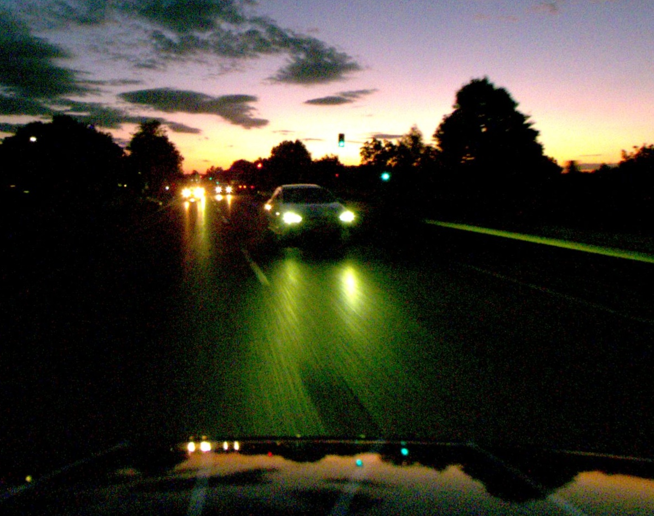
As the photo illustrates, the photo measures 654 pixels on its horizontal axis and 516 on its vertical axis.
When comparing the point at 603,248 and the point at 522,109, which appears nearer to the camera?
the point at 603,248

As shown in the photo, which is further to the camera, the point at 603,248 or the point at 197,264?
the point at 197,264

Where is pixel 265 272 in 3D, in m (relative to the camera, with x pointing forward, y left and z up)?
(9.23, 1.15, -0.27)

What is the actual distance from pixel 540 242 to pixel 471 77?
46.6 m

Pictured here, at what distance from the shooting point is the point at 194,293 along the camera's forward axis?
24.3 ft

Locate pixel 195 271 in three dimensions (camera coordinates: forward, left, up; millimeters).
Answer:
(9234, 2475, -295)

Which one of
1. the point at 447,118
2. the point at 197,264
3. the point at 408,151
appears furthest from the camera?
the point at 408,151

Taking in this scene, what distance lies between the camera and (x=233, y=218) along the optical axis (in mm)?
22201

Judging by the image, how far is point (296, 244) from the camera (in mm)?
13267

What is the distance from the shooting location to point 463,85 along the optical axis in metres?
50.5

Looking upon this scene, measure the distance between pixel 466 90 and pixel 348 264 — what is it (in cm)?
4509

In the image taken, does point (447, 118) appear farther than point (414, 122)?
No

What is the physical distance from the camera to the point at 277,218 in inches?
547

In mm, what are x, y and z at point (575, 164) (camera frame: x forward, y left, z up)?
(28005, -12055, 4844)

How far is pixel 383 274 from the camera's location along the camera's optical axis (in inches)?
362

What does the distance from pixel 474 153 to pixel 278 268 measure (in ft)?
141

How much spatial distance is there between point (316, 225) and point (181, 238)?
4.04 metres

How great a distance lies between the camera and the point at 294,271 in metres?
9.34

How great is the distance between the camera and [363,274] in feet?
29.8

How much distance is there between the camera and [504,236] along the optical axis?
373 inches

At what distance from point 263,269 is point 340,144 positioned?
42.5 m

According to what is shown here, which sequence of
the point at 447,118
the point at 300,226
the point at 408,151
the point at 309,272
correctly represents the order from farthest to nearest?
the point at 408,151, the point at 447,118, the point at 300,226, the point at 309,272

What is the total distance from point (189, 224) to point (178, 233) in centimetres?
383
